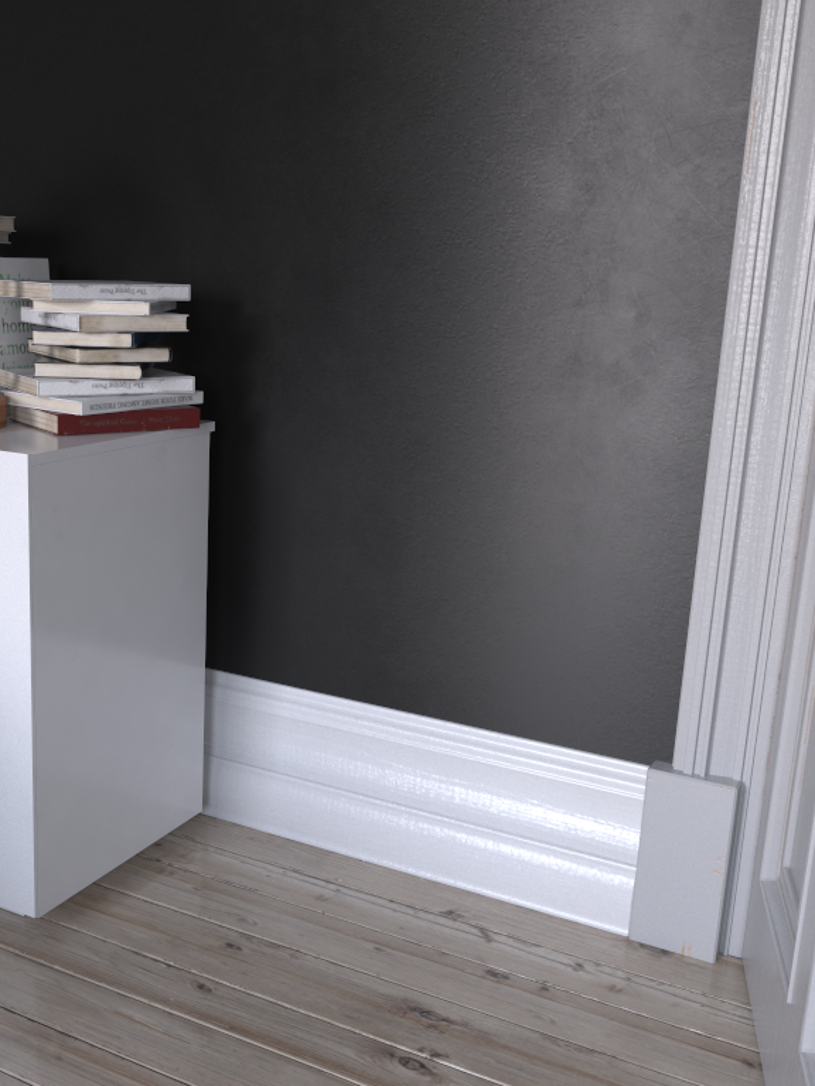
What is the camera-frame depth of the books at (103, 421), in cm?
242.3
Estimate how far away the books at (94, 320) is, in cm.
241.7
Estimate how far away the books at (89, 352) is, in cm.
244.3
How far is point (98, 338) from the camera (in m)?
2.407
